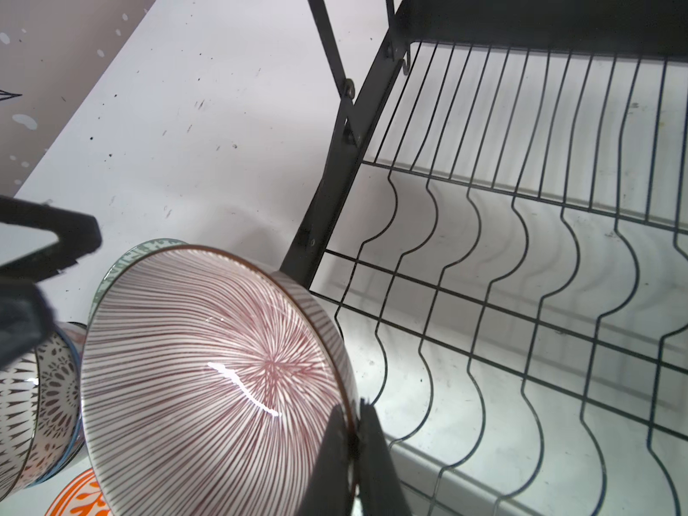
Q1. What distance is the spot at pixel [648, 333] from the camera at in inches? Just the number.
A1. 6.9

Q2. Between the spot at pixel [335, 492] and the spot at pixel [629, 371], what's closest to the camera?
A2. spot at pixel [335, 492]

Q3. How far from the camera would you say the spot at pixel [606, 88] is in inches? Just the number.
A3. 9.3

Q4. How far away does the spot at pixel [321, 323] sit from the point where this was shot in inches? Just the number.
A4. 3.6

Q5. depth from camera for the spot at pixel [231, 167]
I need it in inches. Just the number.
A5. 13.8

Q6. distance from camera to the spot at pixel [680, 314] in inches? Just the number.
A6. 6.9

